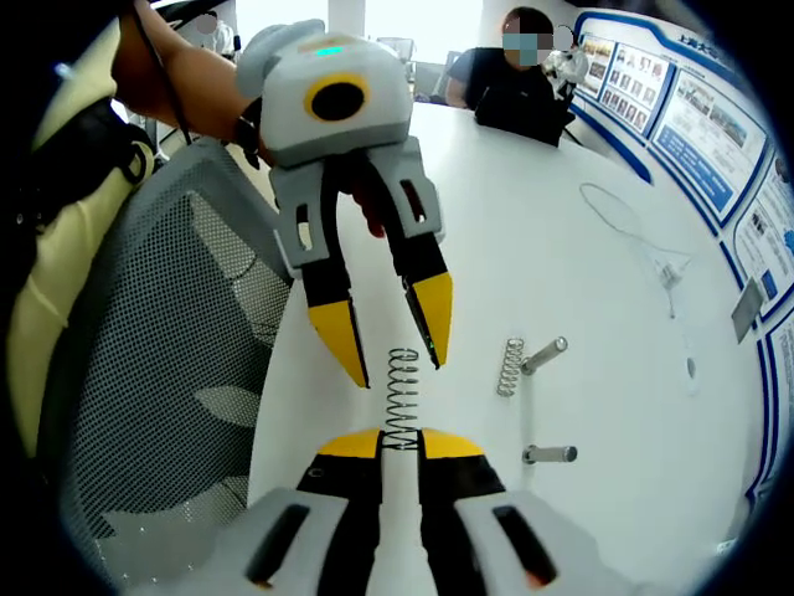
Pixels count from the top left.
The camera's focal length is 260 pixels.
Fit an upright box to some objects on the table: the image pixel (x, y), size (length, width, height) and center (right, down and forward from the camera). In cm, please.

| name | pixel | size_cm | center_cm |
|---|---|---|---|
| metal bolt | [531, 455] | [1.6, 1.1, 5.8] | [11.0, 11.5, 14.4] |
| metal bolt | [529, 365] | [1.2, 1.2, 5.8] | [11.6, 4.8, 18.5] |

